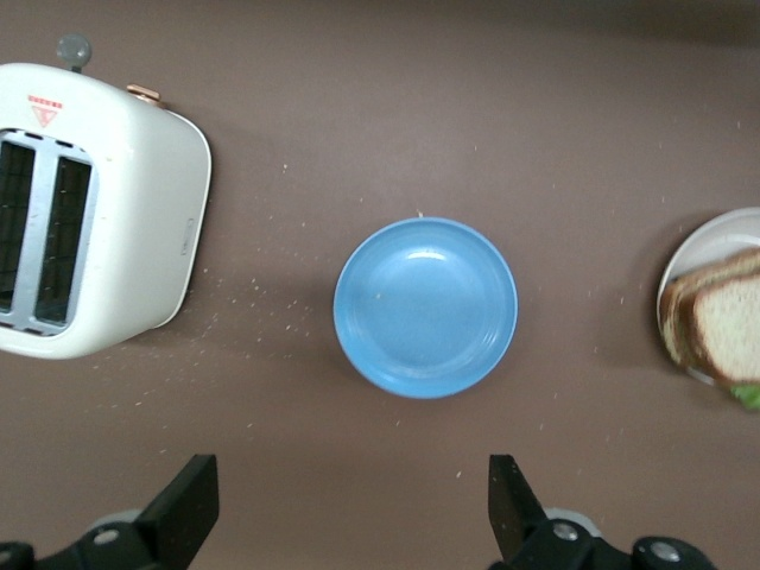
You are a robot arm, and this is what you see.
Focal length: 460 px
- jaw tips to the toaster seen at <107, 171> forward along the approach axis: 18.3 cm
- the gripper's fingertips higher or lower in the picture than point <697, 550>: higher
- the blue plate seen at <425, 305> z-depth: 51.5 cm
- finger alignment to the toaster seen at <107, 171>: 19.3 cm to the left; 13.4 cm up
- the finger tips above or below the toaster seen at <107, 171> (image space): below
